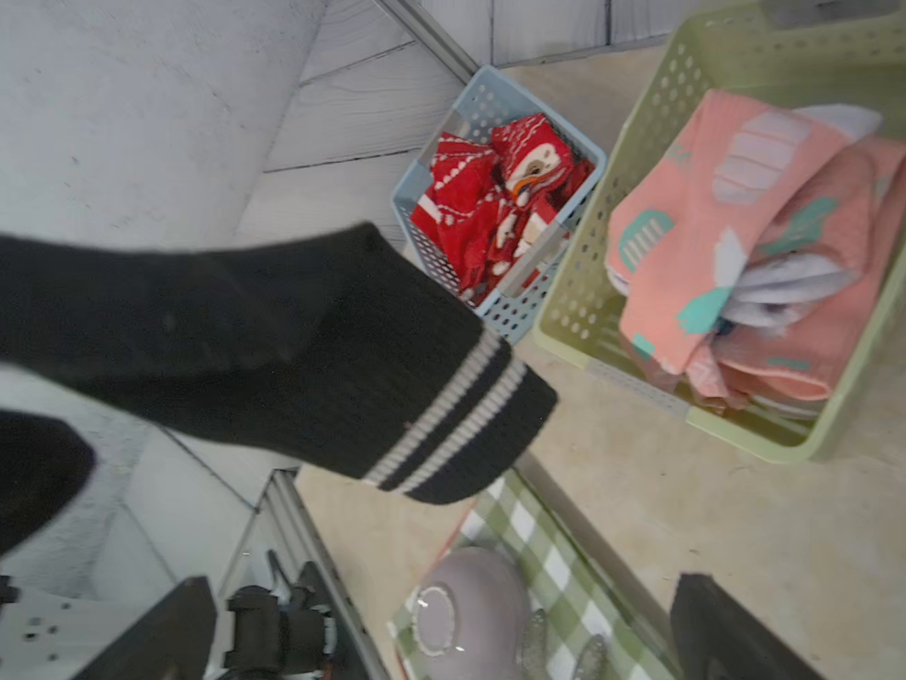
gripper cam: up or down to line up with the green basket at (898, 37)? up
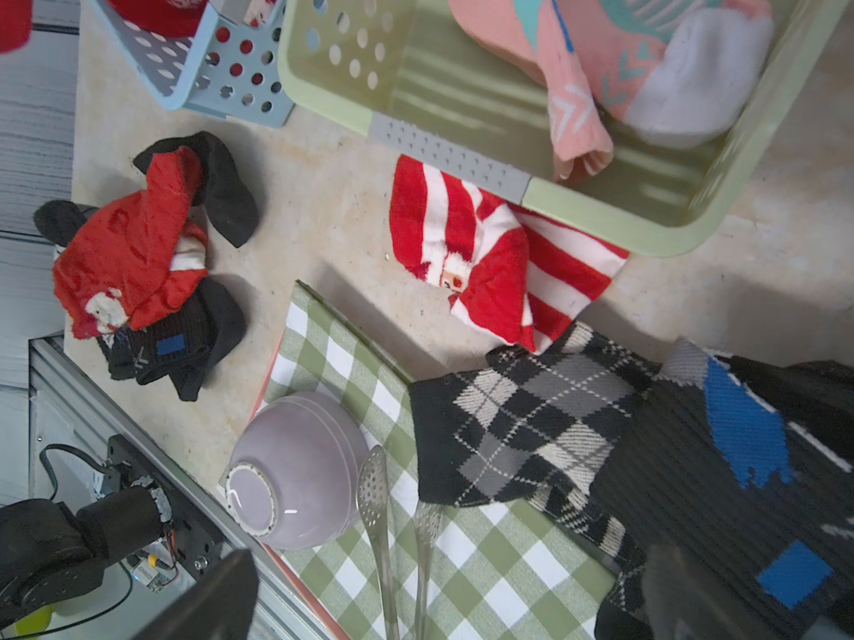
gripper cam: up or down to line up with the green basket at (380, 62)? up
